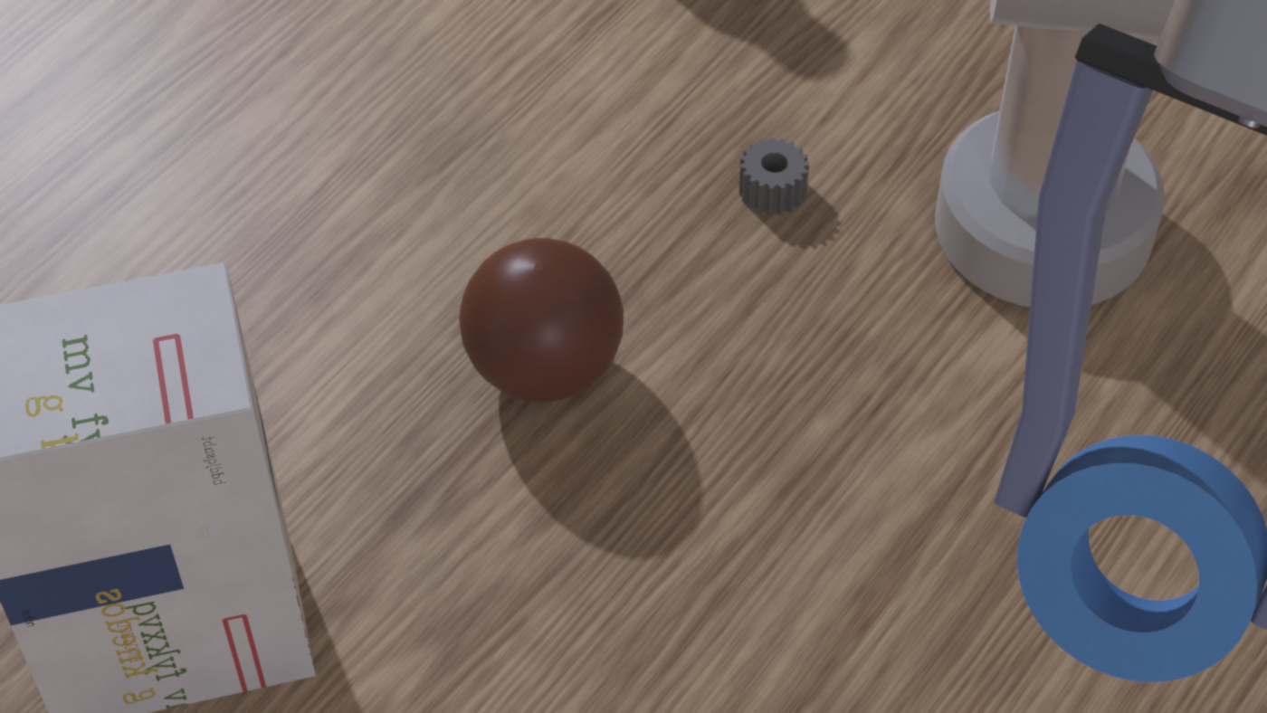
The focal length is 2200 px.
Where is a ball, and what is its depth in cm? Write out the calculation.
Location: (541, 319)
Opposite edges: (459, 320), (623, 320)
Span in pixels = 623 - 459 = 164 px
Real span ≈ 6.5 cm
Depth = focal length × real span / span in pixels = 2200 × 6.5 / 164 = 87.2 cm
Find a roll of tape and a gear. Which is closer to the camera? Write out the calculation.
Roll of tape: at (1116, 615), depth ≈ 56.1 cm
Gear: at (773, 176), depth ≈ 96.2 cm
Compare the depths: 56.1 < 96.2
Closer: roll of tape
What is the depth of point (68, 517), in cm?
71.6
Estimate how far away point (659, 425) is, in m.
0.902
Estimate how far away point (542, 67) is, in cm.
103.0
